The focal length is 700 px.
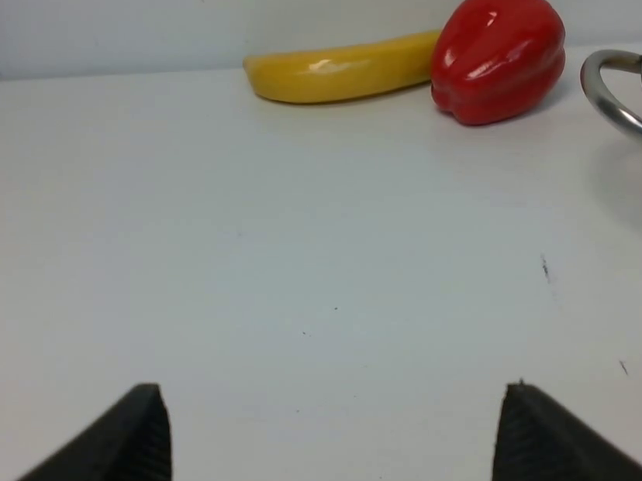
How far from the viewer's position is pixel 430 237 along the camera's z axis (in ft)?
1.224

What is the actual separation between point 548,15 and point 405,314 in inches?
8.94

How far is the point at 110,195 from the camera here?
42.2 centimetres

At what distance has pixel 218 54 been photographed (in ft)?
1.782

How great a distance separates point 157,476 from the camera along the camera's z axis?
10.8cm

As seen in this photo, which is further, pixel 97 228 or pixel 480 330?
pixel 97 228

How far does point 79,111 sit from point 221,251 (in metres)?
0.208

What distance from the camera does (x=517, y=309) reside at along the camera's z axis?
32.6cm

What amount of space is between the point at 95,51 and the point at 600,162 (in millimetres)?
373

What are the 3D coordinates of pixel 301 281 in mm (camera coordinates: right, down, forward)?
(-10, 21, 352)

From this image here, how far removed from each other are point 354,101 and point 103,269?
221 mm

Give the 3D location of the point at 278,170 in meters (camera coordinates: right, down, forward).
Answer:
(-0.026, -0.043, 0.433)

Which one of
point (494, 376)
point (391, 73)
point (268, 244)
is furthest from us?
point (391, 73)

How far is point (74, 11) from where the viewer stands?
521 mm

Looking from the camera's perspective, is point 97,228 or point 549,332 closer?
point 549,332

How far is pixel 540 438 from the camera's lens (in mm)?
98

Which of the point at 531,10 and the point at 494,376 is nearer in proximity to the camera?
the point at 494,376

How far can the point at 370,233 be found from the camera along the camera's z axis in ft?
1.243

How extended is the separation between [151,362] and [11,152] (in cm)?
23.1

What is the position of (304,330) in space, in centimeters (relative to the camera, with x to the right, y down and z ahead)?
(-0.8, 4.2, 32.4)

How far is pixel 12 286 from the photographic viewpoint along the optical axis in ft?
1.187

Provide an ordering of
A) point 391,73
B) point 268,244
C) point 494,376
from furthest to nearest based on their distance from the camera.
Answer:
point 391,73 > point 268,244 > point 494,376

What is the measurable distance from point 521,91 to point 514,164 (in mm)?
54
